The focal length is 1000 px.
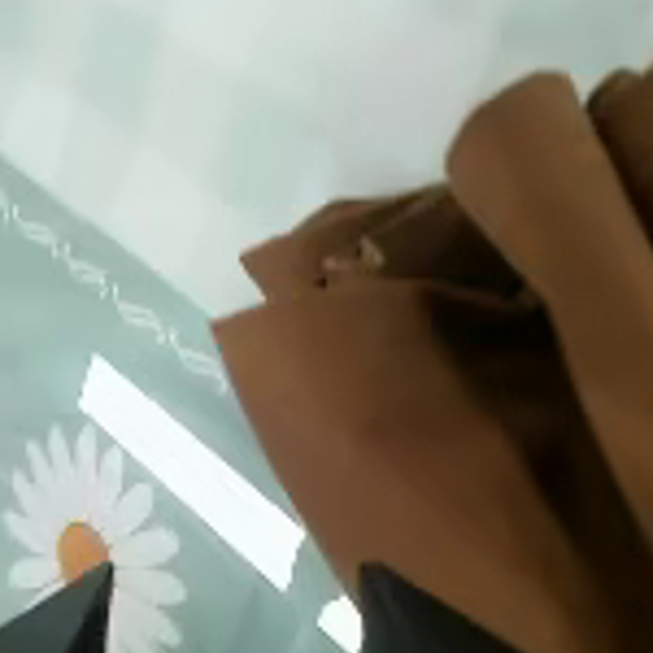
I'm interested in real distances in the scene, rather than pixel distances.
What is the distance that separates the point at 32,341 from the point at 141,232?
9.2cm

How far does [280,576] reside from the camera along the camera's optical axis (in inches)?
14.51

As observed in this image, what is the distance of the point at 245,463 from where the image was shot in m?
0.38

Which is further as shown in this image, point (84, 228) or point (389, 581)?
point (84, 228)

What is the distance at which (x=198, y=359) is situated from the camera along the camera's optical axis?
39.3cm

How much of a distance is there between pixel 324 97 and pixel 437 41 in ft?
0.15

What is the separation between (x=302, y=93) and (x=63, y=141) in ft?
0.45

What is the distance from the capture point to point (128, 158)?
411mm

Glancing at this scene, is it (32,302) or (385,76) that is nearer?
(385,76)

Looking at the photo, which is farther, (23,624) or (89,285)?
(89,285)

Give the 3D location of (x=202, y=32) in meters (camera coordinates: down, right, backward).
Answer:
(-0.110, -0.047, -0.380)

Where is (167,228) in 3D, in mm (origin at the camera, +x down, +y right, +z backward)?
(-39, -64, -399)

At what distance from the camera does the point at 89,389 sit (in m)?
0.43

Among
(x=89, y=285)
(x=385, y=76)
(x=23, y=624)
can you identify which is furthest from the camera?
(x=89, y=285)

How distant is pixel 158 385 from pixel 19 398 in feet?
0.33

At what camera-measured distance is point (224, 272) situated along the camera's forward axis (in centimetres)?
38.1

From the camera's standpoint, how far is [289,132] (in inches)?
14.10

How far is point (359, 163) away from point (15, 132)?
0.20 meters

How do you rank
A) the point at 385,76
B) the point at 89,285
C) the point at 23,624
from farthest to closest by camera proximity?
the point at 89,285 → the point at 385,76 → the point at 23,624

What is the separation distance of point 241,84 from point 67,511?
21.1 cm

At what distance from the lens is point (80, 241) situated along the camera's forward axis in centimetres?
43.4

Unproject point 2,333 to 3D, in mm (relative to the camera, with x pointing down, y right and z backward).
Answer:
(3, -158, -476)

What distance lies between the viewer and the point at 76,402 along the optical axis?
1.451 ft
